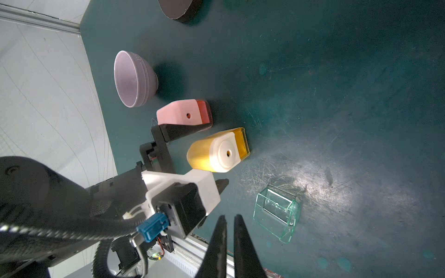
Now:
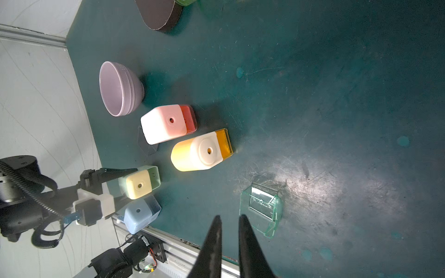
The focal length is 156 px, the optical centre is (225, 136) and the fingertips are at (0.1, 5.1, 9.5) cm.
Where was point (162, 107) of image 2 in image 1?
[179, 101]
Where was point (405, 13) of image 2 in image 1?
out of view
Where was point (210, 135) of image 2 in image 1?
[229, 136]
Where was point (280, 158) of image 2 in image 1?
[301, 162]
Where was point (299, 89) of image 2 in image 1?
[329, 91]
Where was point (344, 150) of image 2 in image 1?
[376, 160]
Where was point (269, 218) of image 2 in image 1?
[284, 222]
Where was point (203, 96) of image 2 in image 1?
[221, 92]
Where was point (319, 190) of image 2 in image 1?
[343, 199]
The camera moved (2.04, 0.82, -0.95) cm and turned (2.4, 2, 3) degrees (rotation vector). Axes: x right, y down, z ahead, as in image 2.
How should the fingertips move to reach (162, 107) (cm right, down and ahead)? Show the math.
Same point in image 1: (179, 101)
Lens distortion: small
Without the rotation = (179, 101) rotated by (-2.4, -2, -3) degrees = (172, 110)
Disparity in x = 172 - 162 = 10 px
Pixels from centre = 172 - 225 = -53 px
Depth = (focal length * move right - pixels from centre * move ahead) / disparity = (156 * 2.04 - (-53) * (-0.95)) / 10 = (318.24 - 50.35) / 10 = 267.89 / 10 = 26.8 cm
Right of the camera ~ -10.9 cm
Down from the camera ~ -4.7 cm
Offset = (right, down, depth) - fingertips = (-10.9, -4.7, 26.8) - (0.1, 5.1, 9.5) = (-11.0, -9.8, 17.3) cm
Between the fingers? no
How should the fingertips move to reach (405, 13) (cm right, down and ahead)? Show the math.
Same point in image 1: out of view, so can't triangulate
Depth by eye ~ 14.6 cm
Right of the camera ~ 16.8 cm
Down from the camera ~ -10.8 cm
Offset = (right, down, depth) - fingertips = (16.8, -10.8, 14.6) - (0.1, 5.1, 9.5) = (16.7, -15.9, 5.1) cm
Between the fingers? no
